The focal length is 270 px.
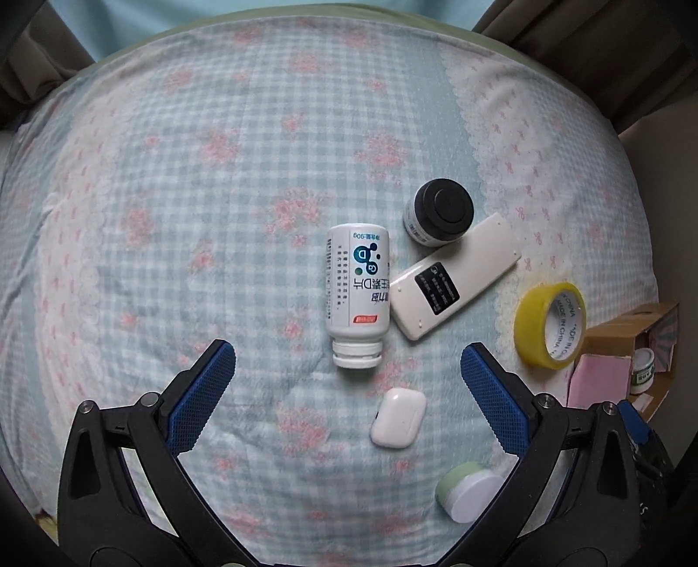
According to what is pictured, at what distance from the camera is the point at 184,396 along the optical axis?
0.232 feet

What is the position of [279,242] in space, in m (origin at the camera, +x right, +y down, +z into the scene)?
(-0.061, -0.021, 0.225)

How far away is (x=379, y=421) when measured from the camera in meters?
0.202

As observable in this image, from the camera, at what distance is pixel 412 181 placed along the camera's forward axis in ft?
0.827

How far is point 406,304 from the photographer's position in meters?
0.219

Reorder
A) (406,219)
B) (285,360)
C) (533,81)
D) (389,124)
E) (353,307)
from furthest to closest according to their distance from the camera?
(533,81) → (389,124) → (406,219) → (285,360) → (353,307)

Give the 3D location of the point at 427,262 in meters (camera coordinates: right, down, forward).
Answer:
(0.068, -0.004, 0.229)

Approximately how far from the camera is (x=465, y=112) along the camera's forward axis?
0.281 m

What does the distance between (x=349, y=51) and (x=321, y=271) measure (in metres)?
0.293

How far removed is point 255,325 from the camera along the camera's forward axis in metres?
0.212

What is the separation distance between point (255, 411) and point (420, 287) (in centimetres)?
18.0

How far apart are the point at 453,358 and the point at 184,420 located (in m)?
0.229

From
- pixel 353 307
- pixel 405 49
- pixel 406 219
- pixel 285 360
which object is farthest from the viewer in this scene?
pixel 405 49

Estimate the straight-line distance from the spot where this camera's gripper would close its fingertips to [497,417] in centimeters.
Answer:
7.9

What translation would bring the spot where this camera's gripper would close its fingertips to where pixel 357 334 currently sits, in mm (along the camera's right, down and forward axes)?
(5, 13, 55)

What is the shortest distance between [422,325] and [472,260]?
0.256 ft

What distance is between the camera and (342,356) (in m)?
0.193

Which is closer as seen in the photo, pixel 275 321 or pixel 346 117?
pixel 275 321

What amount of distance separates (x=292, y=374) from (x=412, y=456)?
14.5 cm

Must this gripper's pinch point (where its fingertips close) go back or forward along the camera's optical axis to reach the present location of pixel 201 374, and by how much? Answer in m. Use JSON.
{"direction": "back", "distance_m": 0.047}

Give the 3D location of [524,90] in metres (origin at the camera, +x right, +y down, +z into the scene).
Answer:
(0.299, -0.303, 0.312)

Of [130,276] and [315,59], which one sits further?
[315,59]

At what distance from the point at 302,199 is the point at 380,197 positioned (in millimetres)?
72

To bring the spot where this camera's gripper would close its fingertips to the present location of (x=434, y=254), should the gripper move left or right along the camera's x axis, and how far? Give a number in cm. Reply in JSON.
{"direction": "right", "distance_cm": 7.5}

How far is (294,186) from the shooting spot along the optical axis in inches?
9.25

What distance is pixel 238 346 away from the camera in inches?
8.15

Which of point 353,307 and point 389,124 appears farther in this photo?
point 389,124
